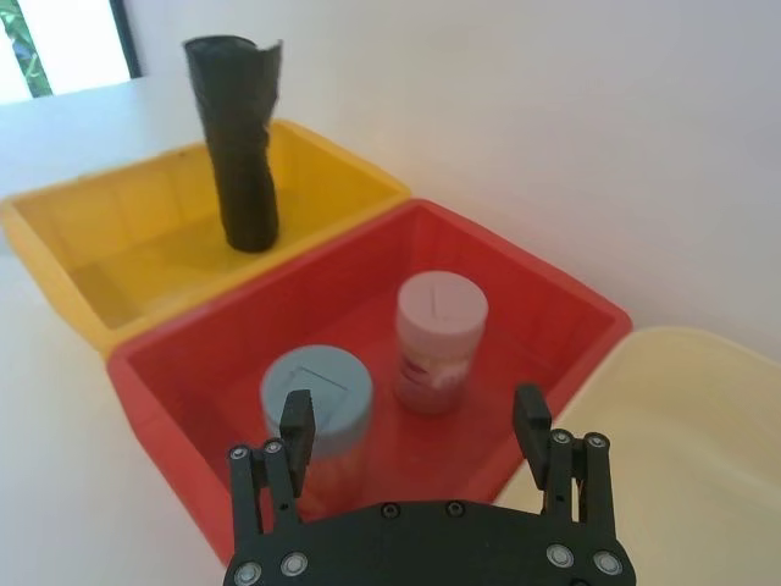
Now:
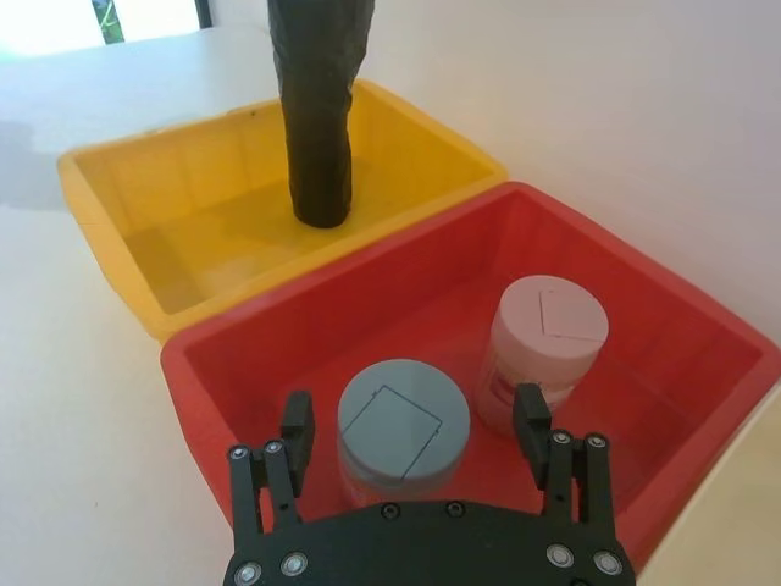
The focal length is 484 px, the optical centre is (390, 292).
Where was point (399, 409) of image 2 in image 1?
[313, 384]
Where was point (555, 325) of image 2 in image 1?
[444, 309]
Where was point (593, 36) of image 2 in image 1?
[470, 73]
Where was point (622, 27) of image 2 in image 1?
[491, 66]
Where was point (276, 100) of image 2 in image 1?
[202, 142]
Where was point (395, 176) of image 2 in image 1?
[318, 202]
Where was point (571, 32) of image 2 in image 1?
[453, 71]
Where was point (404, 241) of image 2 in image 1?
[320, 254]
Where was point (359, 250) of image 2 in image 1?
[281, 265]
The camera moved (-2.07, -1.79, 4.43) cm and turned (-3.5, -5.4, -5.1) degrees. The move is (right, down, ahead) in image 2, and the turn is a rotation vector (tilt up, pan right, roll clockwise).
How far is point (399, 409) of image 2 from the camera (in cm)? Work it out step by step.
In image 1: (313, 384)
Lens distortion: small
Without the rotation = (313, 384) rotated by (3.5, 5.4, 5.1) degrees = (353, 348)
Shift in y = 348 − 409 = -61 px
Pixels from centre = 348 − 292 = 56 px
Depth = (focal length × move down − pixels from centre × move ahead) ÷ shift = (484 × (-1.79) − 56 × 4.43) ÷ (-61) = (-866.36 − 248.08) ÷ (-61) = -1114.44 ÷ (-61) = 18.3 cm
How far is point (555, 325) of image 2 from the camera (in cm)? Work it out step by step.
In image 1: (444, 309)
Lens distortion: small
Without the rotation = (444, 309) rotated by (3.5, 5.4, 5.1) degrees = (490, 286)
Shift in x = 490 − 555 = -65 px
Pixels from centre = 490 − 390 = 100 px
Depth = (focal length × move right − pixels from centre × move ahead) ÷ shift = (484 × (-2.07) − 100 × 4.43) ÷ (-65) = (-1001.88 − 443) ÷ (-65) = -1444.88 ÷ (-65) = 22.2 cm
